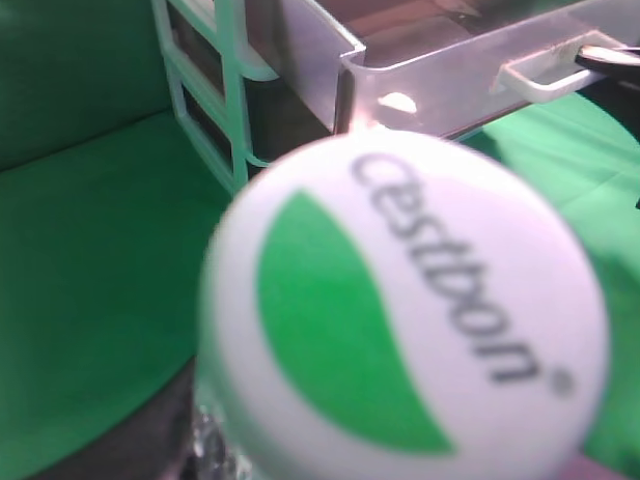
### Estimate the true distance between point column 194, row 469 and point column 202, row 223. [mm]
About 505 millimeters.

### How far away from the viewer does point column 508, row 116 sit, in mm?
Close to 689 millimeters.

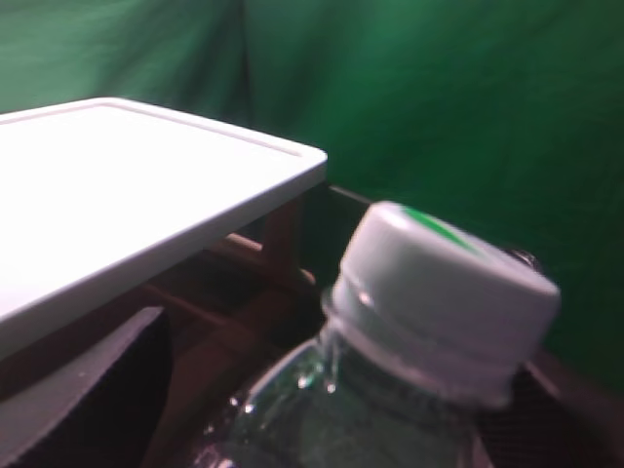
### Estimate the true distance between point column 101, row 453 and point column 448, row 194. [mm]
About 445 millimeters.

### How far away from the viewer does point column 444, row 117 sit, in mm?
Close to 461 millimeters.

